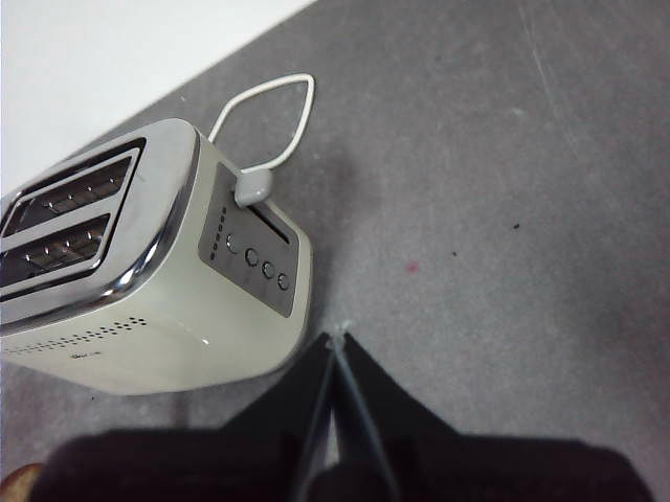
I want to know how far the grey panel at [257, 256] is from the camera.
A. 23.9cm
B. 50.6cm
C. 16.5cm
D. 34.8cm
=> D.
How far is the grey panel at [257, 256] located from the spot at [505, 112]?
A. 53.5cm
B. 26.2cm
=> B.
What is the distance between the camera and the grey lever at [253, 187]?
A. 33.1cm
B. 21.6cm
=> A.
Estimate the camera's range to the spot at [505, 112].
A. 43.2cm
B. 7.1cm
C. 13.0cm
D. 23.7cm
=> A.
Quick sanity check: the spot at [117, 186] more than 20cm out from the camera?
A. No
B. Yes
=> B.
